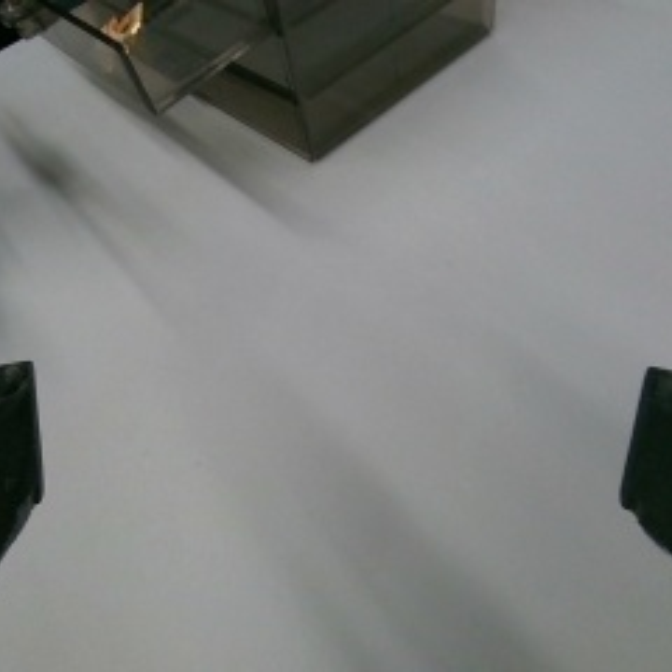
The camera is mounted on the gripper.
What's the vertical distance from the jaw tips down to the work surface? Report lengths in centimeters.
The drop is 9.9 centimeters.

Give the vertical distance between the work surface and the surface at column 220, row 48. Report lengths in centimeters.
Its height is 7.5 centimeters.

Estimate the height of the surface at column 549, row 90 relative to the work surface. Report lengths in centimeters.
Its height is 0.0 centimeters.

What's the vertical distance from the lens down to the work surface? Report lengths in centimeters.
The camera is at 19.3 centimeters.

